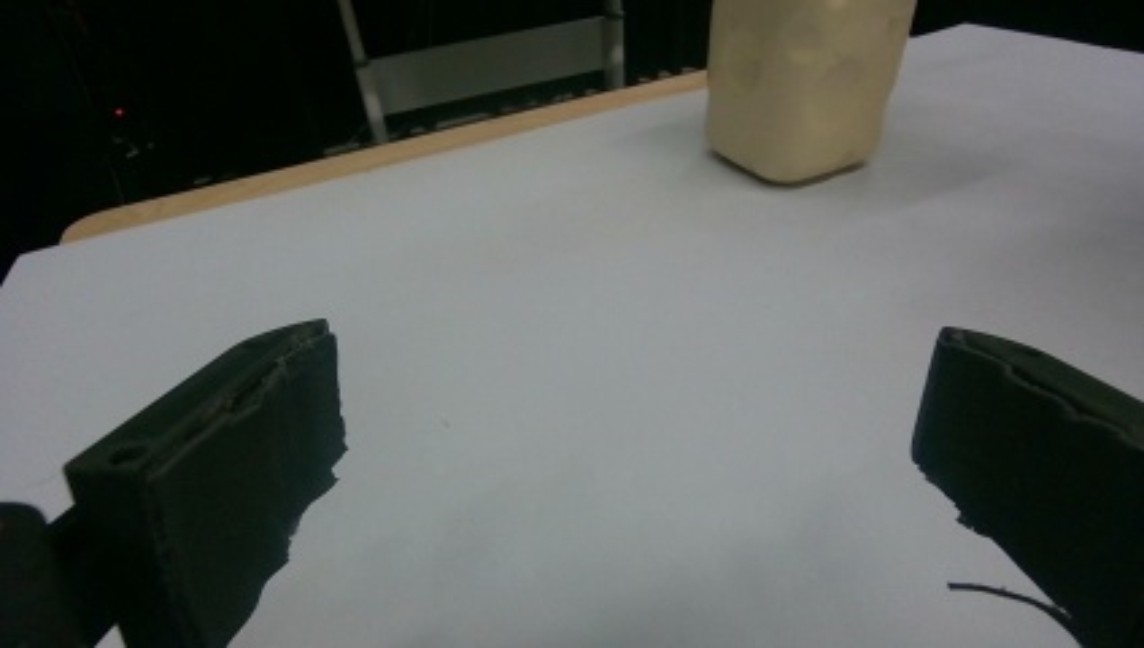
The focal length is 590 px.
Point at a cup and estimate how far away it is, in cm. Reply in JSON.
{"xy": [802, 82], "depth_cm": 29.5}
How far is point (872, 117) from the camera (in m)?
0.33
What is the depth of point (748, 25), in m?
0.30
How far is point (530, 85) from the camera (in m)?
1.78
